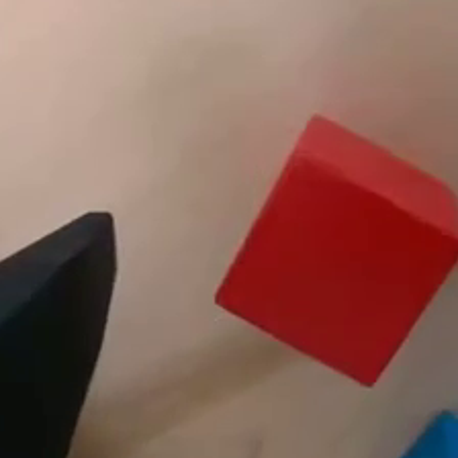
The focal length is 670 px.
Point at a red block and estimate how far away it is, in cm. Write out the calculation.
Pixel: (356, 240)
Endpoints: (265, 208), (430, 298)
Apparent span = √((430 - 265)² + (298 - 208)²) = 188 px
Actual span ≈ 2.8 cm
Distance = focal length × actual span / apparent span = 670 × 2.8 / 188 = 10.0 cm
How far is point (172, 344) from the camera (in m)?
0.143
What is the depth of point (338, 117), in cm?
12.6
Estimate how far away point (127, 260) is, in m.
0.141
